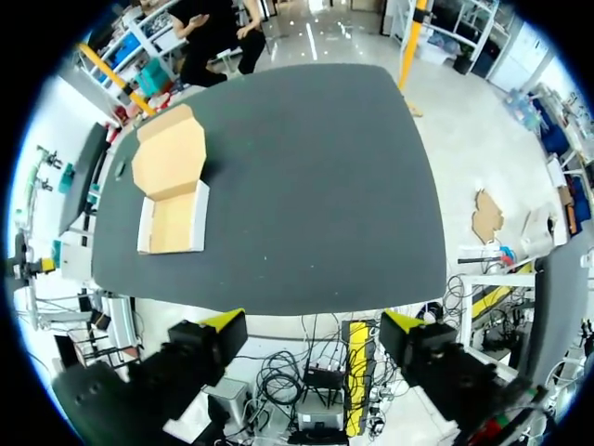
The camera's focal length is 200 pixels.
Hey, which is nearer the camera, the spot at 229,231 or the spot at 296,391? the spot at 229,231
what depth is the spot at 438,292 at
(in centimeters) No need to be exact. around 31 cm
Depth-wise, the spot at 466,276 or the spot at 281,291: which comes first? the spot at 281,291
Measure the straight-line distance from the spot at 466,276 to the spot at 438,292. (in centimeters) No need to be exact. around 105 cm
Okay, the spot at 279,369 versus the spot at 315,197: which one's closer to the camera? the spot at 315,197
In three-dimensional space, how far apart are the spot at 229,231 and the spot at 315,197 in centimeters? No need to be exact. around 18 cm
